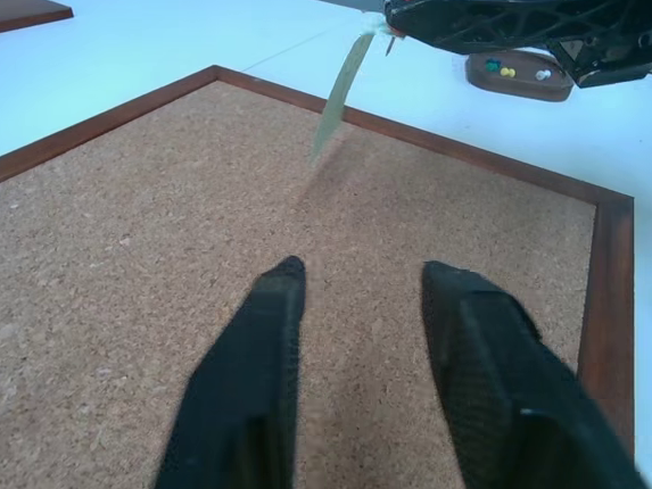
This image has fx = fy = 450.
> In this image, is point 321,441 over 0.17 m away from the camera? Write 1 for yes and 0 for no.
0
